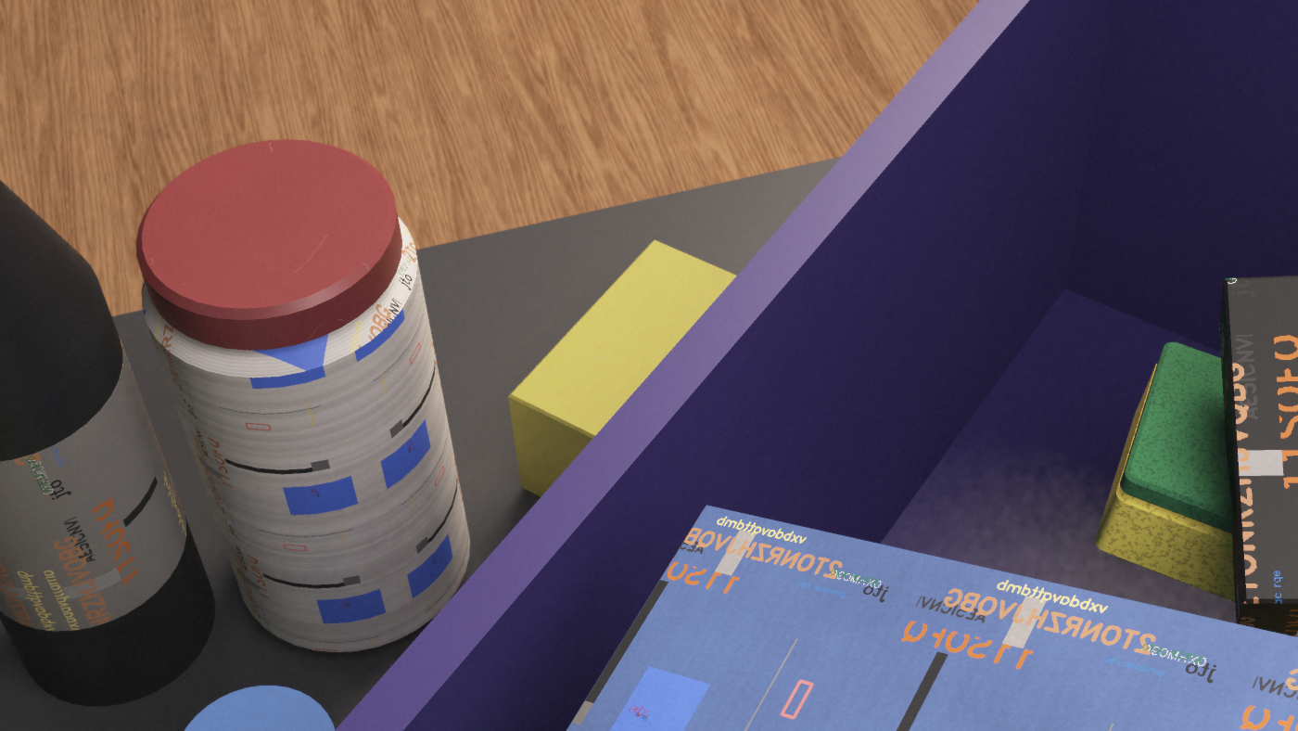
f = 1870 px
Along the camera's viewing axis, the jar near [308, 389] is 18.8 inches out.
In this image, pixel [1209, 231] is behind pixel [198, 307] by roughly 5.5 inches.
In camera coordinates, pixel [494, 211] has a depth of 62.4 inches.
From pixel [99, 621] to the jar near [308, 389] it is 4.3 inches.
